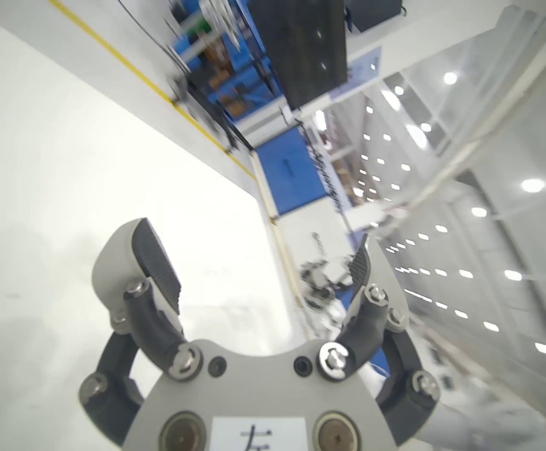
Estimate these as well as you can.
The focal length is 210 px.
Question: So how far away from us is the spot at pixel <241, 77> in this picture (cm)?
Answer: 256.2

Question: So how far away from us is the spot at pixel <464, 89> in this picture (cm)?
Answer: 327.3

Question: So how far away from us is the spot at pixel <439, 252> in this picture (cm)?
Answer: 528.4

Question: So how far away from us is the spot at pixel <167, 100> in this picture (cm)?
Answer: 195.8

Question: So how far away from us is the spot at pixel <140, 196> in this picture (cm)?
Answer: 34.9

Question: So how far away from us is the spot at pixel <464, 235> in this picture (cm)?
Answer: 446.9

